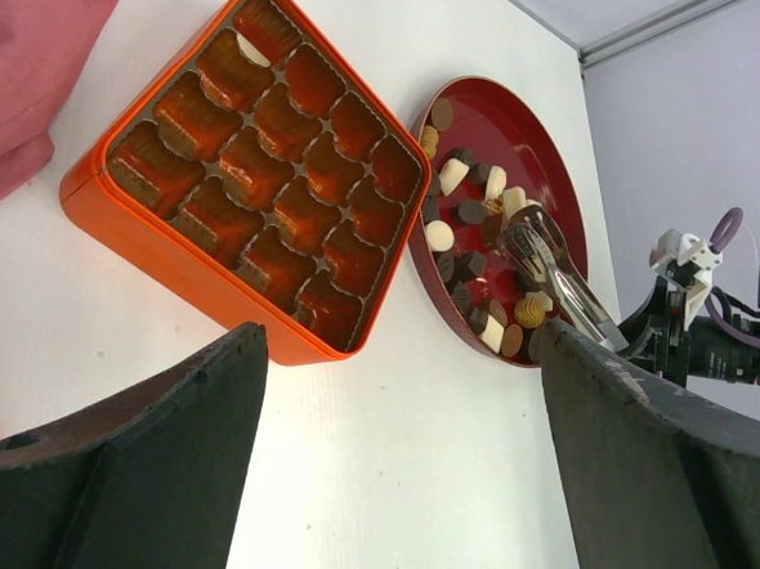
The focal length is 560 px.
Q1. The gripper needs to line up with the chocolate at (470,211); what side-to-side move does that take?
A1. 2.4 inches right

Q2. Which way should the end effector shift to line up with the pink cloth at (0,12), left or right?
A2. left

Q3. how far is the chocolate at (470,211) in front of gripper along the direction its pointing
A3. 11.5 inches

Q4. To center the gripper on the orange gridded box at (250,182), go left or right?
A4. left

Q5. gripper pushed 10 inches where it points... still short of the orange gridded box? Yes or no?
A5. no

Q6. What's the camera depth reading for the pink cloth?
A6. 9.6 inches

